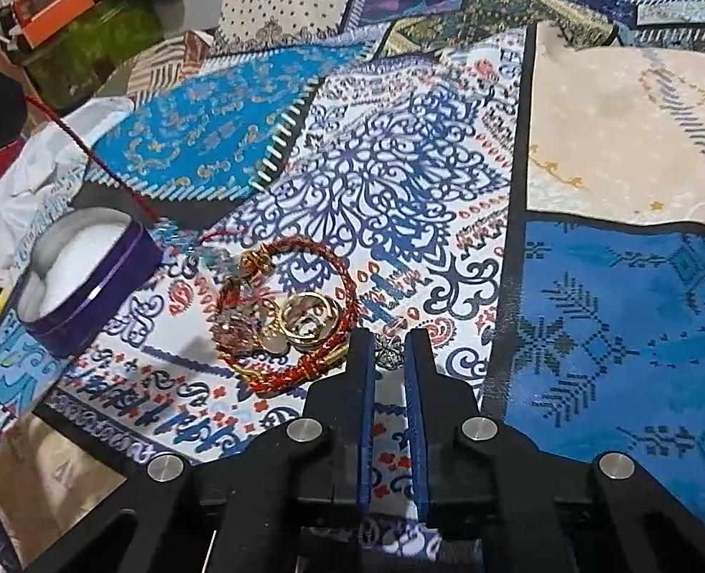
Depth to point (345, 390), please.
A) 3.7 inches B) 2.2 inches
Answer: A
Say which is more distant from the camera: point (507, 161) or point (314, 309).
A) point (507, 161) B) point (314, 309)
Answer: A
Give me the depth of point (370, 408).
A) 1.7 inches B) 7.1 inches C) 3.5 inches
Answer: C
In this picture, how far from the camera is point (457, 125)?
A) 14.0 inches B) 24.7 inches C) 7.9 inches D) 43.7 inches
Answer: C
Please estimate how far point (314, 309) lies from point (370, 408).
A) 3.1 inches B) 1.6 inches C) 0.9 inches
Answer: A
